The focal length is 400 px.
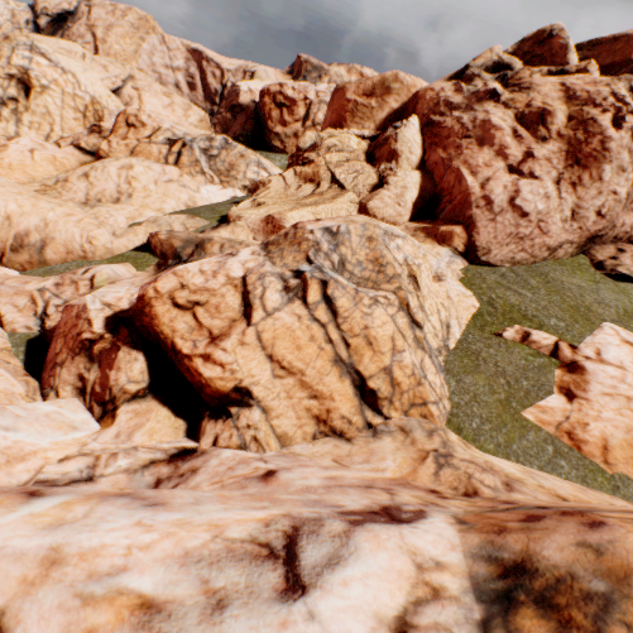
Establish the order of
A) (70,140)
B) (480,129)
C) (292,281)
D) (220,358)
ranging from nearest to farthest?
(220,358), (292,281), (480,129), (70,140)

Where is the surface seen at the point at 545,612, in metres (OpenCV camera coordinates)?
(1.45, 1.86, 2.52)

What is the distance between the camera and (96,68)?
55230 millimetres

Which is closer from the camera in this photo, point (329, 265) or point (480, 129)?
point (329, 265)

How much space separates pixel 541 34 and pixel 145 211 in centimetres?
1673

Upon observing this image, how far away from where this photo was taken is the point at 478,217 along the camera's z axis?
11.3m

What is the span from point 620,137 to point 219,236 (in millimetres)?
11583

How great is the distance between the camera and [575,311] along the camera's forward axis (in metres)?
9.76

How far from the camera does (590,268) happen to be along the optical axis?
11.1 m

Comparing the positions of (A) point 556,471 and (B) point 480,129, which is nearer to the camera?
(A) point 556,471

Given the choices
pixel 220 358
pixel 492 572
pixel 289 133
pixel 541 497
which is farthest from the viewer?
pixel 289 133

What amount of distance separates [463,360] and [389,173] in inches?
282

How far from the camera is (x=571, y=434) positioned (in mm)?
7666

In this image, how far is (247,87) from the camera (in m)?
75.4

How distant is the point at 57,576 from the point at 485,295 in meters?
10.2

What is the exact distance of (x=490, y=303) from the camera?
33.3 ft

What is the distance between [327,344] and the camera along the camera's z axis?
7.24 meters

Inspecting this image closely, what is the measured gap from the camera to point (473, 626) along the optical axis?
8.36ft

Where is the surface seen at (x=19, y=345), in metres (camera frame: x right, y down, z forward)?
(-6.33, 0.61, 8.96)

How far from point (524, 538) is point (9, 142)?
3804 cm

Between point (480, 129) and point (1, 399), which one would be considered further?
point (480, 129)

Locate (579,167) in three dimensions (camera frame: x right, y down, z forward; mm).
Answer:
(7577, -4298, 11232)

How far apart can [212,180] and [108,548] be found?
29595 millimetres
